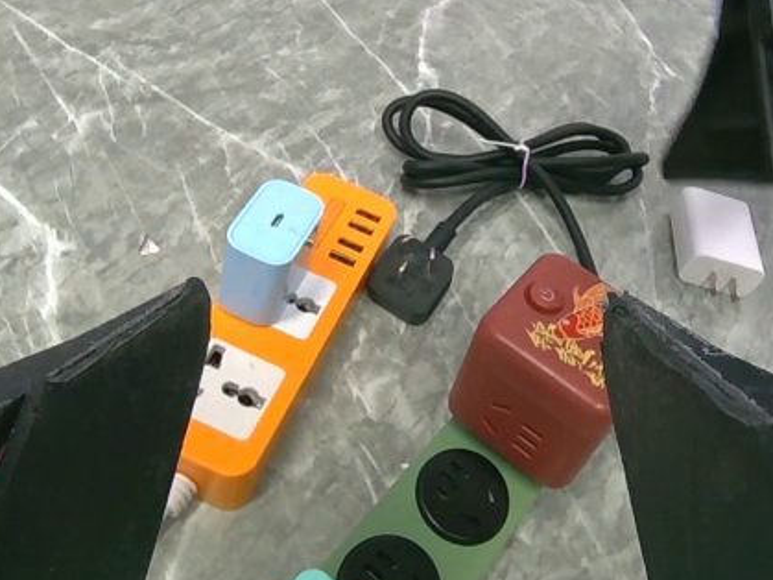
Input: If this photo were rotated 90 degrees counterclockwise, would the orange power strip @ (222, 464) be below or above the green power strip @ (463, 566)? Answer in JSON.
Output: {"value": "below"}
Input: Of the orange power strip @ (222, 464) or the dark red cube adapter @ (530, 386), which one would someone be wrong to call the one on the right in this photo? Answer in JSON.
Output: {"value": "the orange power strip"}
Input: Zoomed in at the top of this image and scrolling down, which of the teal adapter @ (272, 229) or the dark red cube adapter @ (530, 386) comes into view first? Answer in JSON.
Output: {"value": "the teal adapter"}
Input: Suppose the teal adapter @ (272, 229) gets carried past the green power strip @ (463, 566) to its far side. Would it go left or right across the image? Answer in JSON.
Output: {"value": "right"}
Input: A graduated filter darkens the photo progressively toward its bottom edge. Which of the dark red cube adapter @ (530, 386) or the green power strip @ (463, 566) gets darkened more? Answer in JSON.
Output: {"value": "the green power strip"}
